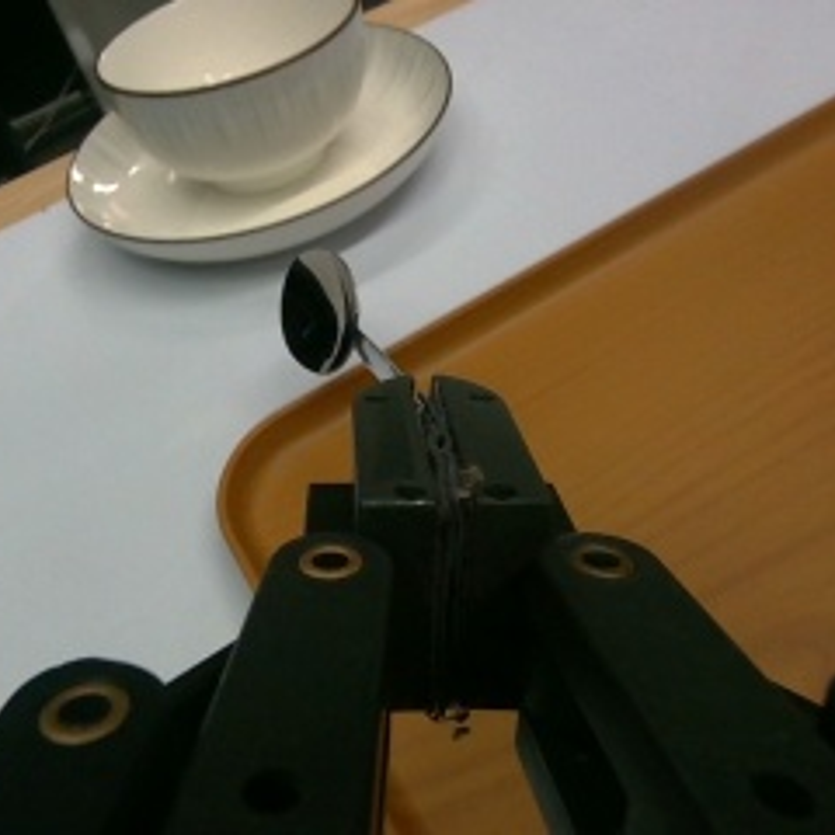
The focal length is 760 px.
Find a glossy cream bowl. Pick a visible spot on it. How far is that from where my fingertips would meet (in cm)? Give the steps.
Where the fingertips would meet: at (415, 468), depth: about 11.4 cm
Glossy cream bowl: at (255, 78), depth: about 27.8 cm
Ahead = object depth - fingertip depth = 27.8 - 11.4 = 16.4 cm
Right of the fingertips: about -4.5 cm
Down from the fingertips: about -13.3 cm
Total distance = sqrt(ahead^2 + right^2 + down^2) = sqrt(16.4^2 + (-4.5)^2 + (-13.3)^2) = 21.6 cm
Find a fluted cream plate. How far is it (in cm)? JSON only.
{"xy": [168, 217], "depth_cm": 34.5}
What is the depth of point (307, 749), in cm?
5.2
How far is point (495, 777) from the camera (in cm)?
17.4
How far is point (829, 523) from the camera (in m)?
0.19
